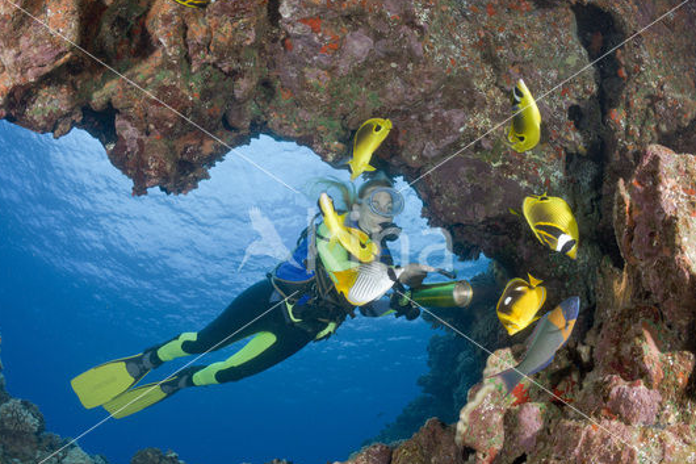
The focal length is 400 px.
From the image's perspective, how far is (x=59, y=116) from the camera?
4093mm

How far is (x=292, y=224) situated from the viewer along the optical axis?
23.5 metres

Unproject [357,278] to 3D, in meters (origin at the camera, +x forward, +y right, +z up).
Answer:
(2.43, 0.06, -0.28)

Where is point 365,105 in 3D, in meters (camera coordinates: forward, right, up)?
(4.81, 0.21, 1.51)

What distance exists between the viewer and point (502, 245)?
511 cm

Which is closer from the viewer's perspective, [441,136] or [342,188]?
[342,188]

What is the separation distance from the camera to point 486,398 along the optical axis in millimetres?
3083

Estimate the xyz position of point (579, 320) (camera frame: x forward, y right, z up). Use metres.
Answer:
(3.93, 2.30, -0.88)

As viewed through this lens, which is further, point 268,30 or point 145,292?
point 145,292

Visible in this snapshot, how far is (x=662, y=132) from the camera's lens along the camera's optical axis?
446cm

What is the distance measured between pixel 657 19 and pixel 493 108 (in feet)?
7.13

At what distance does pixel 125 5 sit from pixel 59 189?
29314mm

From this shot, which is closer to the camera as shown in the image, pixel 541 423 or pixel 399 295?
pixel 541 423

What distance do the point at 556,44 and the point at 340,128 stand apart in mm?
2701

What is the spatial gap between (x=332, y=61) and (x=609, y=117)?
10.5 ft

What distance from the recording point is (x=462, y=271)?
2281cm

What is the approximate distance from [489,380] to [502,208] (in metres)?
2.37

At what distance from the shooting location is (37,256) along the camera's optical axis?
36.8 meters

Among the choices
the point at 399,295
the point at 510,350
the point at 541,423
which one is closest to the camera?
the point at 541,423

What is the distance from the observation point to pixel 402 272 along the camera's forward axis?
10.4ft

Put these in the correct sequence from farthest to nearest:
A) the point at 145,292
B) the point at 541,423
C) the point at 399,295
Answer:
the point at 145,292, the point at 399,295, the point at 541,423

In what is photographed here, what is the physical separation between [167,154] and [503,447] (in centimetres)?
450

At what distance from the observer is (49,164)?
82.8 ft
